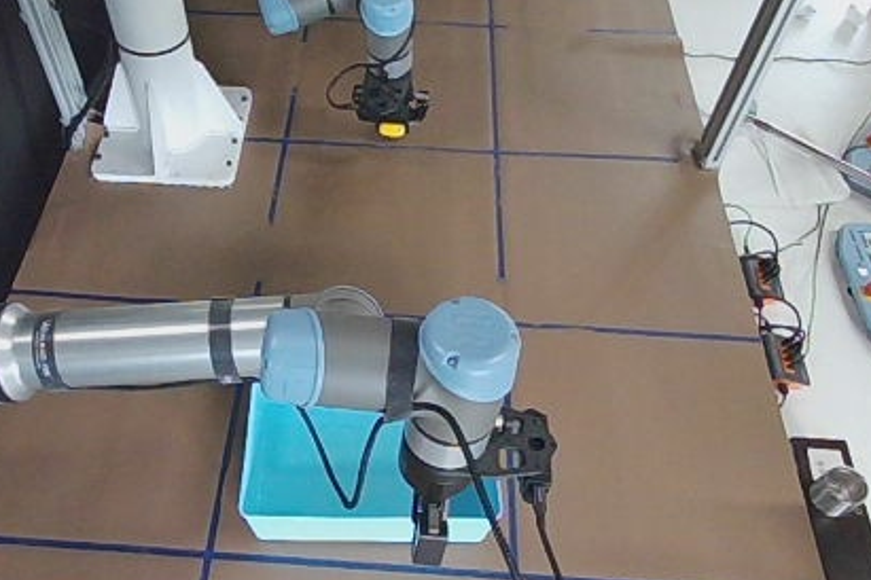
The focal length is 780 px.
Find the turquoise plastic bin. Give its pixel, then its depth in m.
(310, 475), 1.073 m
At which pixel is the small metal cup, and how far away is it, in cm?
(838, 490), 108.6 cm
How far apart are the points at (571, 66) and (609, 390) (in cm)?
78.7
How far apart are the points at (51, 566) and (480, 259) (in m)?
0.797
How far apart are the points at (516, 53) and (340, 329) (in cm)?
125.3
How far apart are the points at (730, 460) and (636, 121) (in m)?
0.726
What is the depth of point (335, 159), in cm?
145.2
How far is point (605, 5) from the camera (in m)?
1.747
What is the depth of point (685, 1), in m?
1.931
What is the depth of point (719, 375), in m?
1.185
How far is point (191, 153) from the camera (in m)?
1.438
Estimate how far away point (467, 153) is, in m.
1.464
